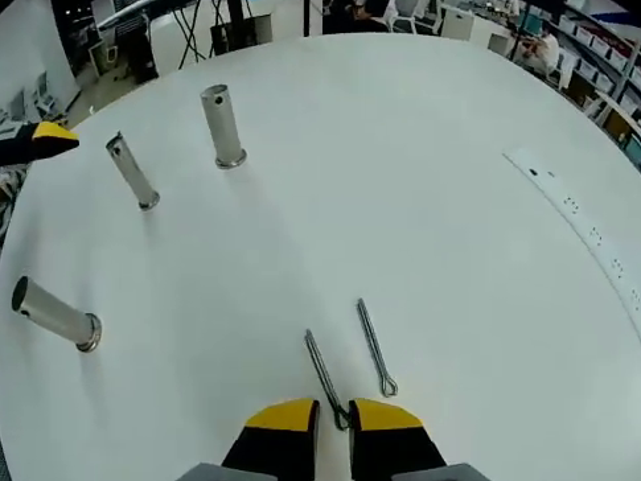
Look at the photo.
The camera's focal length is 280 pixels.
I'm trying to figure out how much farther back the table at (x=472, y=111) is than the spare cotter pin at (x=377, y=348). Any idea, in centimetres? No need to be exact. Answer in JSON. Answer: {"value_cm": 16}
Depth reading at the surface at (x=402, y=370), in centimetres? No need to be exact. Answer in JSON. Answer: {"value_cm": 12}
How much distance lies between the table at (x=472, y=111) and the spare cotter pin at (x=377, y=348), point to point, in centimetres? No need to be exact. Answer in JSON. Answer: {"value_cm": 31}
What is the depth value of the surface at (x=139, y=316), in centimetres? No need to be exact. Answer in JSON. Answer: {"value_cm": 14}
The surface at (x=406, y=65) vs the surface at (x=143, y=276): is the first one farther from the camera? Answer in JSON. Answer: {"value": true}
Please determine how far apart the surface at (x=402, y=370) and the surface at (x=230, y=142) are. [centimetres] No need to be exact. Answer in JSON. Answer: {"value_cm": 18}
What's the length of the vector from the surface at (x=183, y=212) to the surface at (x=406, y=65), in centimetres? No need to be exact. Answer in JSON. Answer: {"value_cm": 39}
